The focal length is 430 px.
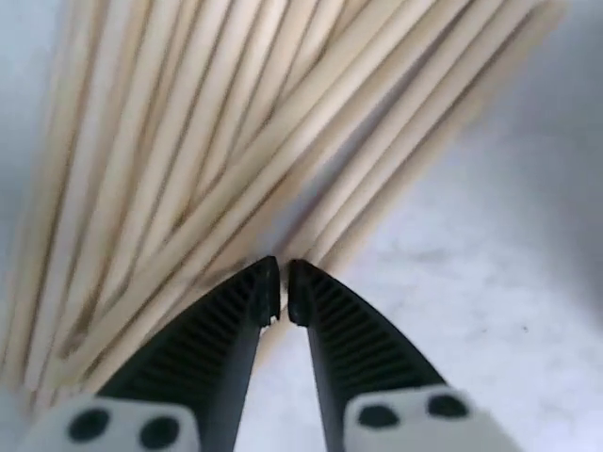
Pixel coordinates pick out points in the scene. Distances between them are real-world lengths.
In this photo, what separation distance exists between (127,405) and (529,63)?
0.457 feet

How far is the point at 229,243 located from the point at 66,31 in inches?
3.09

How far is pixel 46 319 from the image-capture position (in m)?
0.15

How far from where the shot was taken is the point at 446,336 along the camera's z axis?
6.39 inches

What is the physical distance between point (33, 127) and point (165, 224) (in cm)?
5.0

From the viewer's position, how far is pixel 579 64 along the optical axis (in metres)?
0.13

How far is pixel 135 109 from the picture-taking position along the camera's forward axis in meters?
0.12

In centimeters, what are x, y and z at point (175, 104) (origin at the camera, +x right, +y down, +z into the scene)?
(-3.5, -3.4, 12.5)

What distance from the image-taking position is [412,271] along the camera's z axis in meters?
0.15

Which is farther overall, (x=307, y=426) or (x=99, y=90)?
(x=307, y=426)

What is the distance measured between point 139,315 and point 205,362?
0.06 meters

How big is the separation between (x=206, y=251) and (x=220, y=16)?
7.1 centimetres

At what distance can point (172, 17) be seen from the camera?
121 millimetres

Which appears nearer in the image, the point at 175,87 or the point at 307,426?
the point at 175,87

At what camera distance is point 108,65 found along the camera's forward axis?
0.405 feet

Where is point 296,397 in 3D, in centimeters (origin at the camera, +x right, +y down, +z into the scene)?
(0.0, 7.3, 17.6)

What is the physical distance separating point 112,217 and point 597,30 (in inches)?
6.16

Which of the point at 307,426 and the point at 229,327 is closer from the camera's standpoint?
the point at 229,327

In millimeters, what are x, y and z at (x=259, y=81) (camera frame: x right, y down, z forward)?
(-11, -41, 127)

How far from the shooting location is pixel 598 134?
0.437ft

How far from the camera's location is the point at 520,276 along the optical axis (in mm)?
152
